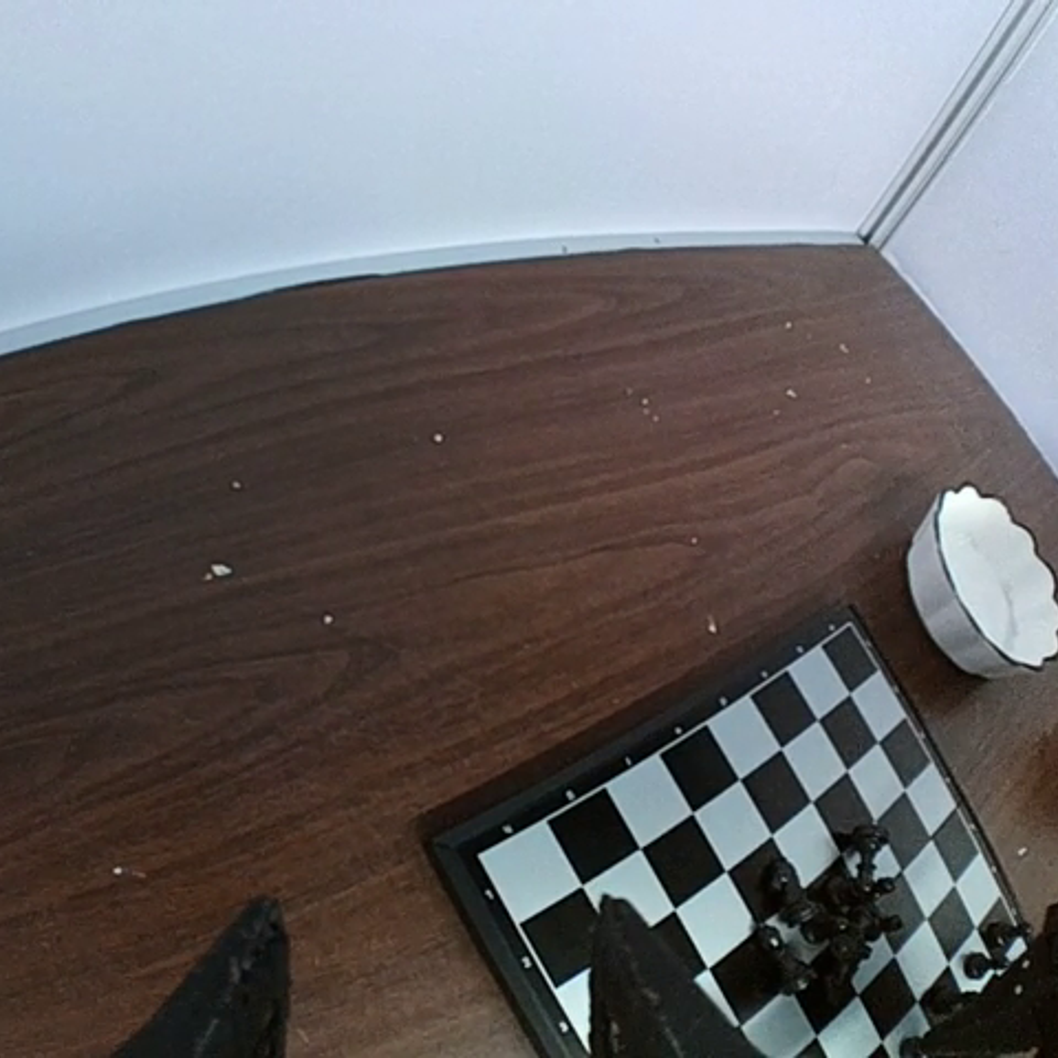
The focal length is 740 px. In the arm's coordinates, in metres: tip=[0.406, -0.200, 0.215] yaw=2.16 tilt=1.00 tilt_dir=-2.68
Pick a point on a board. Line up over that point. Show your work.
Board: at (754, 770)
Where the gripper would land: (338, 957)
Error right in the picture ≈ 0.189 m
Error up in the picture ≈ 0.079 m
Picture right, in the arm's axes = (cos(yaw), sin(yaw)) = (cos(2.16), sin(2.16)) = (-0.556, 0.831)
Picture up, in the arm's axes = (-sin(yaw), cos(yaw)) = (-0.831, -0.556)
Move = error right · picture right + error up · picture up = 0.189 · (-0.556, 0.831) + 0.079 · (-0.831, -0.556) = (-0.171, 0.113) m
Target = tip + move = (0.406, -0.200) + (-0.171, 0.113) = (0.235, -0.087) m
Distance to move = √((-0.171)² + 0.113²) = 0.205 m
Lined up to begin with (within 0.02 m)? 0.205 ≥ 0.02, so no
